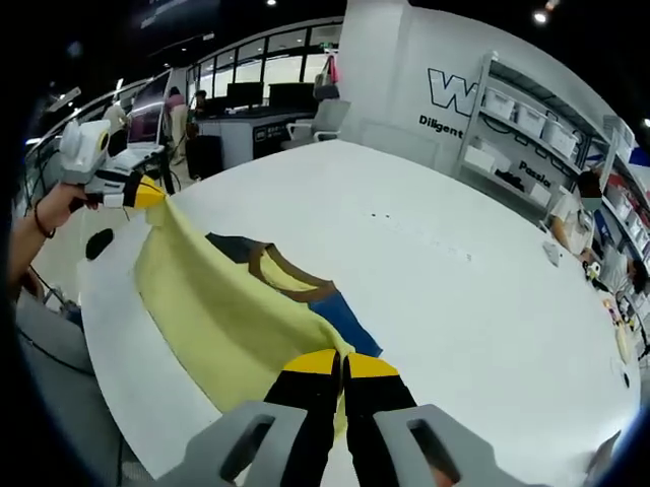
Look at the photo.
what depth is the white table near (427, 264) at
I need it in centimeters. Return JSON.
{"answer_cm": 35.8}
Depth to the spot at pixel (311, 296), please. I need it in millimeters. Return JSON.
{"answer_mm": 272}
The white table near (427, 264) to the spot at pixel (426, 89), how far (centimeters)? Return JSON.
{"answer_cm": 251.3}
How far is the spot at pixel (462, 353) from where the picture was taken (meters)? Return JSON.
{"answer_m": 0.231}
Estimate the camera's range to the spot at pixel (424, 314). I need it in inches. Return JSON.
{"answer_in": 10.9}
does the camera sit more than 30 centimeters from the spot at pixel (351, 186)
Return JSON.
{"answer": true}
